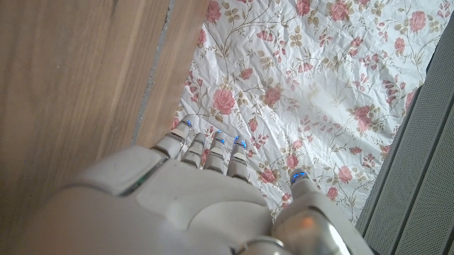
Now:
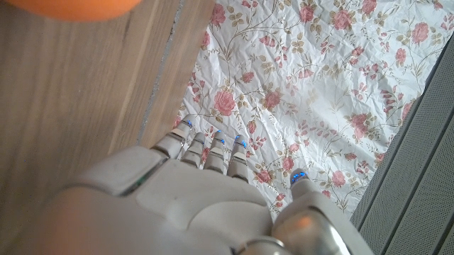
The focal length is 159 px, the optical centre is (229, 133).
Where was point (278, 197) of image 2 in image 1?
[284, 198]
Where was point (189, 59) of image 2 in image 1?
[186, 55]
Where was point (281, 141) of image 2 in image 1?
[284, 138]
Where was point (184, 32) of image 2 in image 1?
[179, 24]
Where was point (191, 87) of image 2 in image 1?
[188, 86]
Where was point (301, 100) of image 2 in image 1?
[302, 95]
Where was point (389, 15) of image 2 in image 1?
[386, 5]
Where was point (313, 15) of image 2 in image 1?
[309, 8]
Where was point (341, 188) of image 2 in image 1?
[348, 183]
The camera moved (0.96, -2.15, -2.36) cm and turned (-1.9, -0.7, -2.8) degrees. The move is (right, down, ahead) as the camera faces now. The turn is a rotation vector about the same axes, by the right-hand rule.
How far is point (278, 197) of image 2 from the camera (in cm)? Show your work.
Match in image 1: (284, 198)
Lens distortion: small, but non-square pixels can throw off triangulation
Estimated depth: about 64.8 cm
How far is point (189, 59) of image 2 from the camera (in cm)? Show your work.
Match in image 1: (186, 55)
Lens distortion: small, but non-square pixels can throw off triangulation
Estimated depth: about 45.6 cm
